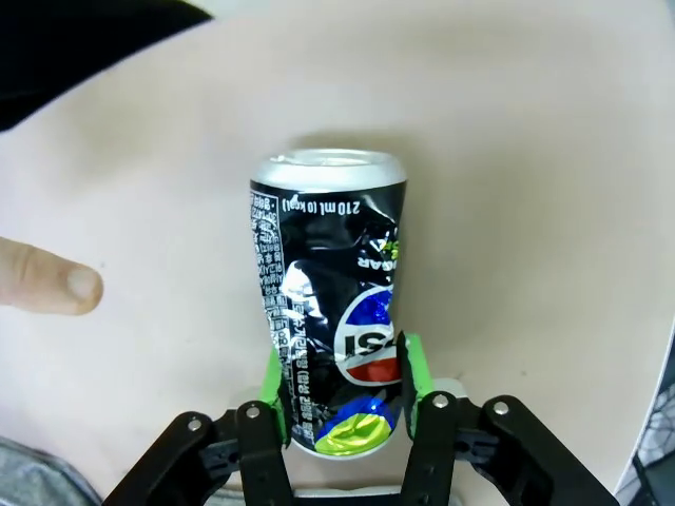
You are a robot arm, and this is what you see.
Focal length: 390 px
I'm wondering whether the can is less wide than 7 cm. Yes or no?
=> yes
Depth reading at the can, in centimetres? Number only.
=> 10.9
